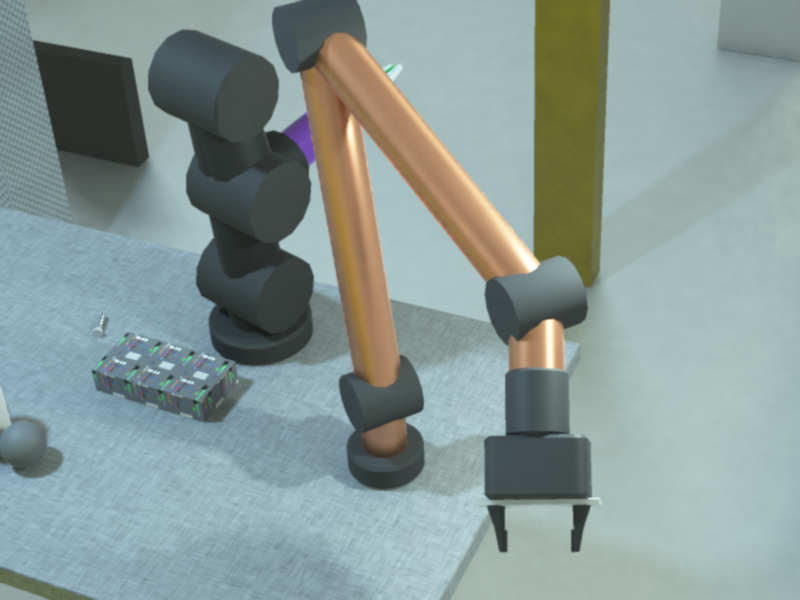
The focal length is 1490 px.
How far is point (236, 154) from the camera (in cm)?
176.8
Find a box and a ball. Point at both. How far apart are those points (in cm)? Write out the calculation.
Box: pixel (165, 376), depth ≈ 189.4 cm
Ball: pixel (23, 444), depth ≈ 179.0 cm
Gap across the image ≈ 17.2 cm
Depth gap = 189.4 - 179.0 = 10.4 cm
Straight-line distance = sqrt(gap across the image^2 + depth gap^2) = sqrt(17.2^2 + 10.4^2) = 20.1 cm
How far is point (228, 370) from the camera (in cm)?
190.1
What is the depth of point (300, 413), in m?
1.880
